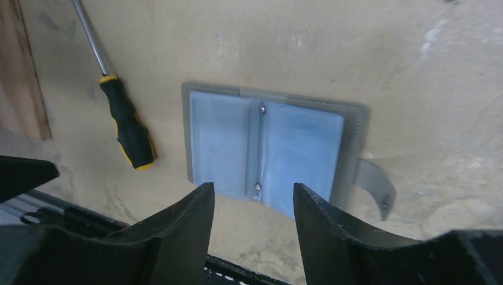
Question: How should I move, left or right, to get my gripper in line with the grey bifold card holder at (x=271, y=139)?
Answer: Right for the grey bifold card holder.

Question: How much does the wrist need to advance for the fingertips to be even with the grey bifold card holder? A rough figure will do.
Answer: Around 66 mm to go.

